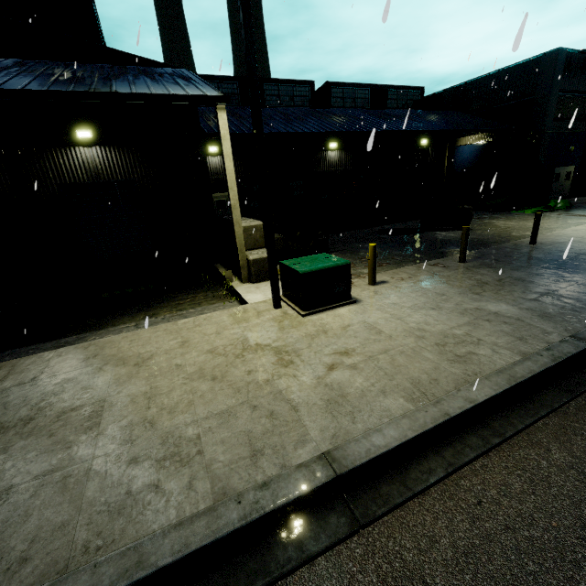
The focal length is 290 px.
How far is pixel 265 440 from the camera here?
3.62m

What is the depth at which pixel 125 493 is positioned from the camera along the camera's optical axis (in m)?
3.12

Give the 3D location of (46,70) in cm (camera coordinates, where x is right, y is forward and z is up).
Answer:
(-766, 909, 689)

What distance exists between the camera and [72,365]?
18.6 ft

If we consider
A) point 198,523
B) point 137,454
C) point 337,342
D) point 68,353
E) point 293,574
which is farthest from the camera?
point 68,353

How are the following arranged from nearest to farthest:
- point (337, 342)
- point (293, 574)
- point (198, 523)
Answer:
point (293, 574)
point (198, 523)
point (337, 342)

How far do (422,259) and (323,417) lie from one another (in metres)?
8.98

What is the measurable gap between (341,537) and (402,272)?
7882 millimetres

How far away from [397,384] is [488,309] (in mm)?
3543

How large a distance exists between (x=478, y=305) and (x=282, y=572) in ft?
20.9

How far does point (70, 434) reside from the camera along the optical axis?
3.98m

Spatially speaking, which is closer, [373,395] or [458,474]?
[458,474]

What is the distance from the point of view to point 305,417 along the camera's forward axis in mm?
3932

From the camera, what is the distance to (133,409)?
434 cm

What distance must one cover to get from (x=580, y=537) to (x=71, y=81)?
510 inches

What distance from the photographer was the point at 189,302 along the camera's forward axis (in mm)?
10453

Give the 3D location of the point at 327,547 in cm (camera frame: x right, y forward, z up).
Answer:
(32, 269, -234)

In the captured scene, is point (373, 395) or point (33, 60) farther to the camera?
point (33, 60)

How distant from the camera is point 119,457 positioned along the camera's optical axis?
3.56 meters

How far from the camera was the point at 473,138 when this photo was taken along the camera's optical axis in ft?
85.5

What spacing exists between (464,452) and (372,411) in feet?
3.65

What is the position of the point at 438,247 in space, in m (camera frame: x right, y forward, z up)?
(6.26, 12.64, 1.96)

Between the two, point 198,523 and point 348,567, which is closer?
point 348,567
